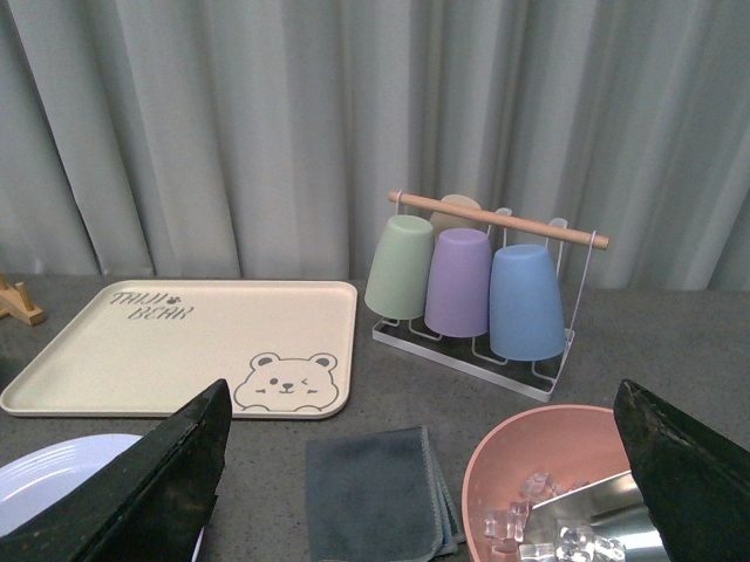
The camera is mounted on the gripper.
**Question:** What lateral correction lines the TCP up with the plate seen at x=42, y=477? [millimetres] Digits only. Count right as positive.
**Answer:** -296

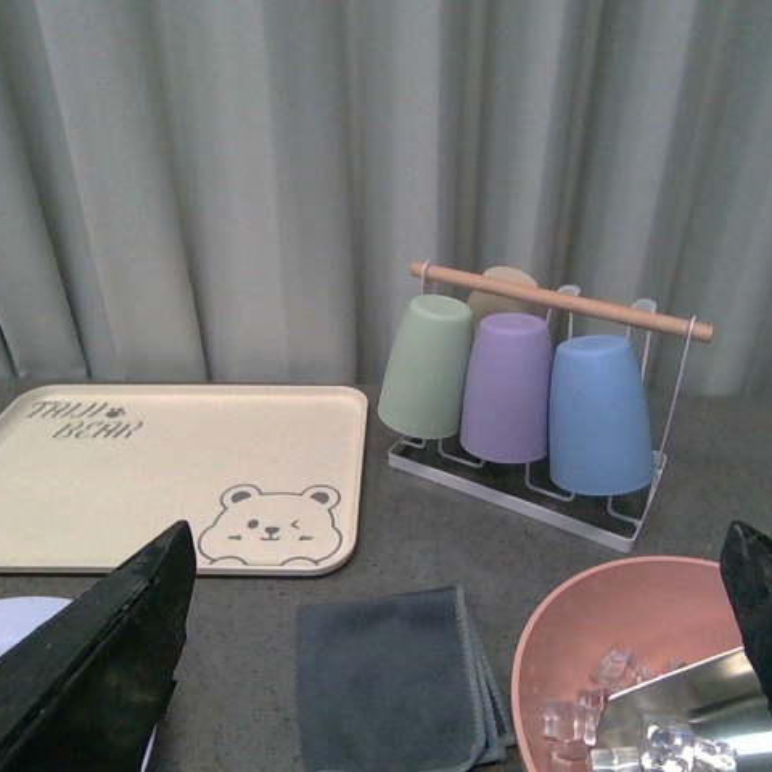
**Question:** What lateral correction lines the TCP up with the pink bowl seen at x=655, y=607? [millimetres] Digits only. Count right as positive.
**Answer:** +147

